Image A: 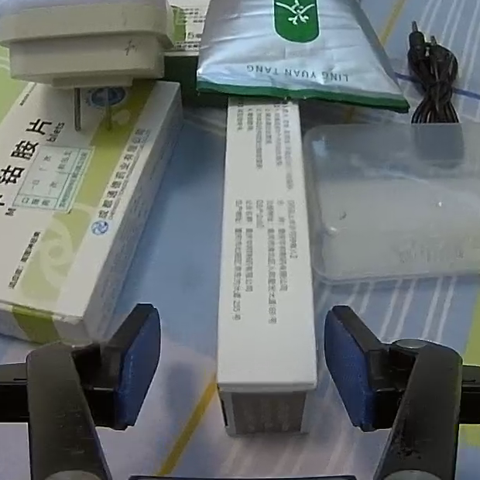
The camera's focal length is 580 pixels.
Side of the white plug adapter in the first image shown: left.
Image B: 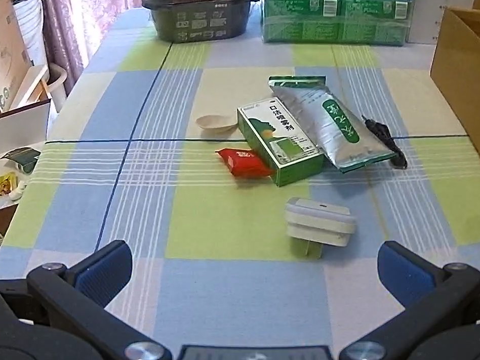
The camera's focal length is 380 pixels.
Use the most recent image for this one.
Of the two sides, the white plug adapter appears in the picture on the right.
